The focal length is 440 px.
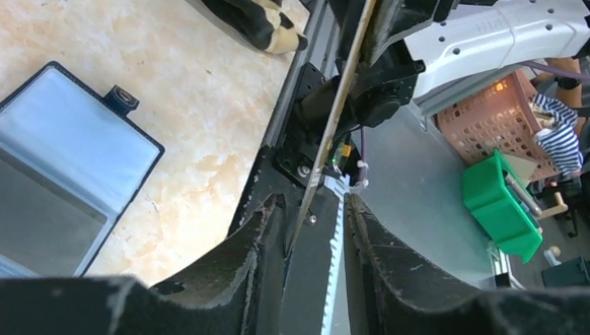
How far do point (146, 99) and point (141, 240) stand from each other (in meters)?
0.123

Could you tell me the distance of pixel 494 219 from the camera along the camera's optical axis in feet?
2.563

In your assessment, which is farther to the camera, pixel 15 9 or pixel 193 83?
pixel 193 83

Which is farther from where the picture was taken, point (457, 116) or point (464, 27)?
point (457, 116)

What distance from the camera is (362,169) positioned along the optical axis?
577 millimetres

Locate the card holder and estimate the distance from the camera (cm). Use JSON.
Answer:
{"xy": [79, 141], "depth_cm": 30.6}

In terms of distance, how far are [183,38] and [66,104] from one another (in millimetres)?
166

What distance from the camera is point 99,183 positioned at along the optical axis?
305mm

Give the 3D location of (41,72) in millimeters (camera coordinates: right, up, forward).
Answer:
(-177, 66, 309)

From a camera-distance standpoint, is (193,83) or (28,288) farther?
(193,83)

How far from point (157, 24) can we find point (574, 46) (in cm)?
42.9

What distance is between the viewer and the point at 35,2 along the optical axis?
0.337 metres

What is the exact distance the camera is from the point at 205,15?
1.583ft

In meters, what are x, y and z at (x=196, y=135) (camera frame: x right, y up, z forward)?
(-0.089, 0.029, 0.401)

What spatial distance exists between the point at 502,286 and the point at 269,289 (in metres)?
0.756

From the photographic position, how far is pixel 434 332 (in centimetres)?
4.6

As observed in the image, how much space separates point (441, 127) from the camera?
0.883 metres

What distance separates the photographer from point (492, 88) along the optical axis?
803mm
